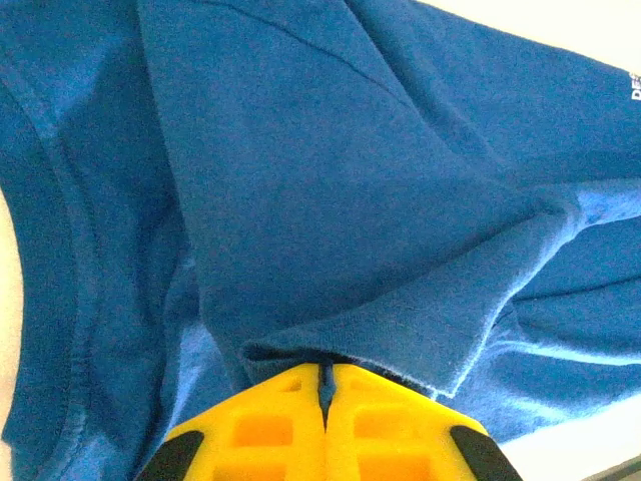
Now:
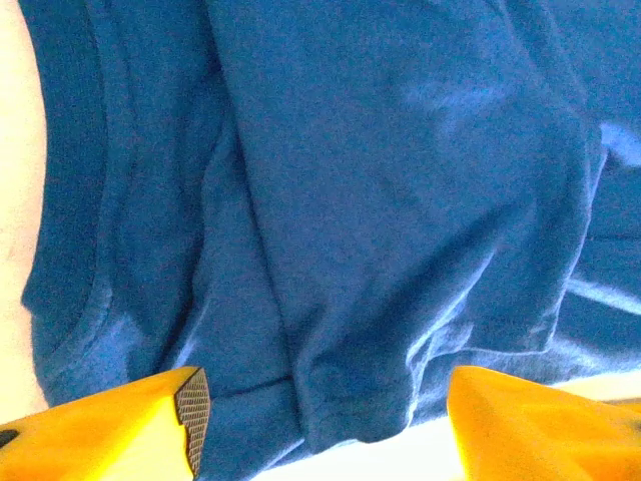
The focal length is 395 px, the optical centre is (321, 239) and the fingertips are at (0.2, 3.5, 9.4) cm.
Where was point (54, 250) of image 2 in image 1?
[31, 388]
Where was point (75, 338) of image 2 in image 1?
[52, 464]
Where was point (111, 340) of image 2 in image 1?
[86, 459]
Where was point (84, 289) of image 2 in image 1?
[59, 417]
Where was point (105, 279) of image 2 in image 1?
[79, 404]
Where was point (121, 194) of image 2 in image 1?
[91, 326]
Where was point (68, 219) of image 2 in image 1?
[43, 358]
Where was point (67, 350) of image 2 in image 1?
[45, 476]
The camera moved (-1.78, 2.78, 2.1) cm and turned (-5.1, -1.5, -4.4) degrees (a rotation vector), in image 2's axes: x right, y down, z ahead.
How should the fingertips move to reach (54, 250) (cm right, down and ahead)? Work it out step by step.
In image 1: (31, 388)
Lens distortion: small
Without the rotation = (31, 388) rotated by (5.1, 1.5, 4.4) degrees = (45, 326)
Disparity in y = 326 - 250 = 76 px
Pixels from centre = 326 - 239 = 87 px
Depth = (focal length * move down - pixels from centre * move ahead) / disparity = (395 * 2.78 - 87 * 2.1) / 76 = (1098.1 - 182.7) / 76 = 915.4 / 76 = 12.0 cm
Right of the camera = (x - centre x) * depth / focal length = (54 - 321) * 12.0 / 395 = -8.1 cm
Down from the camera = (y - centre y) * depth / focal length = (250 - 239) * 12.0 / 395 = 0.3 cm
From the fingertips = (right, down, depth) - fingertips = (-8.1, 0.3, 12.0) - (0.2, 3.5, 9.4) = (-8.3, -3.2, 2.6) cm
Would closing now pinch that exact spot? no
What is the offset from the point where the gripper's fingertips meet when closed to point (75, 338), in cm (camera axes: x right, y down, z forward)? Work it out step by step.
In image 1: (52, 464)
Lens distortion: small
Without the rotation = (52, 464) rotated by (5.1, 1.5, 4.4) degrees = (64, 397)
Disparity in y = 397 - 338 = 59 px
Pixels from centre = 397 - 239 = 158 px
Depth = (focal length * move down - pixels from centre * move ahead) / disparity = (395 * 2.78 - 158 * 2.1) / 59 = (1098.1 - 331.8) / 59 = 766.3 / 59 = 13.0 cm
Right of the camera = (x - centre x) * depth / focal length = (75 - 321) * 13.0 / 395 = -8.1 cm
Down from the camera = (y - centre y) * depth / focal length = (338 - 239) * 13.0 / 395 = 3.3 cm
From the fingertips = (right, down, depth) - fingertips = (-8.1, 3.3, 13.0) - (0.2, 3.5, 9.4) = (-8.3, -0.2, 3.6) cm
Would closing now pinch that exact spot? no
